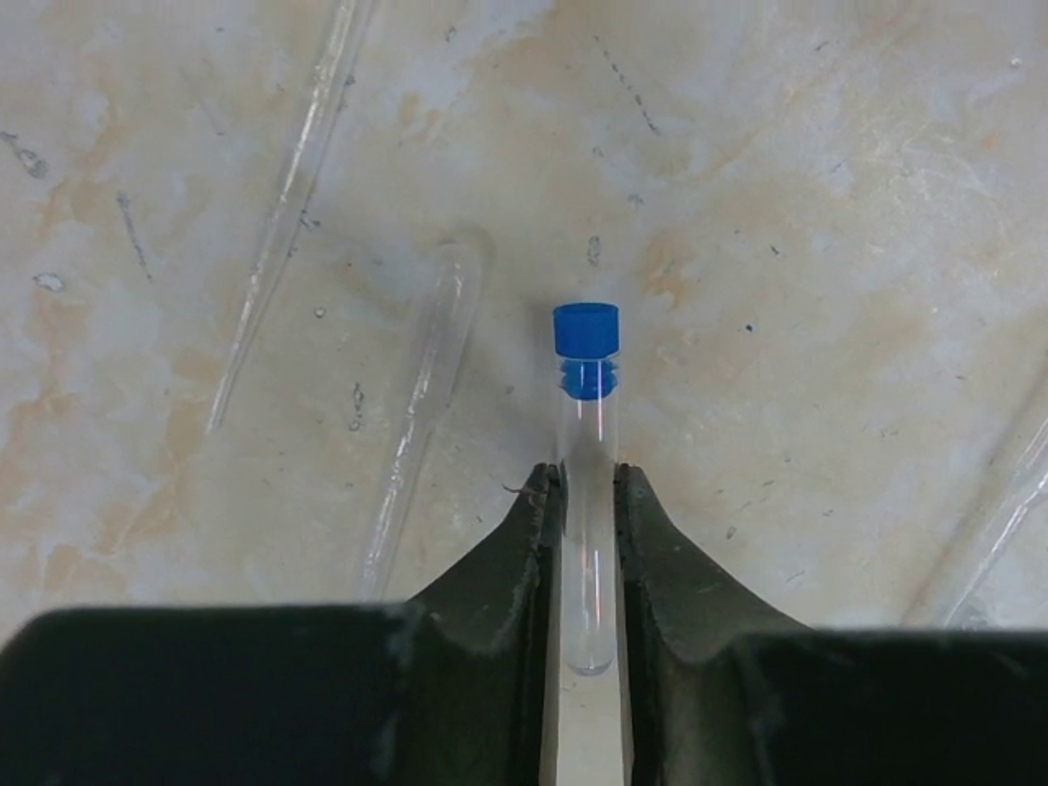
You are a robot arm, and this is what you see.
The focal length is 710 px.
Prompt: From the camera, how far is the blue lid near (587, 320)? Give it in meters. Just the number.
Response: 0.13

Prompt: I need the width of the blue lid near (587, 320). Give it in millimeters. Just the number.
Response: 12

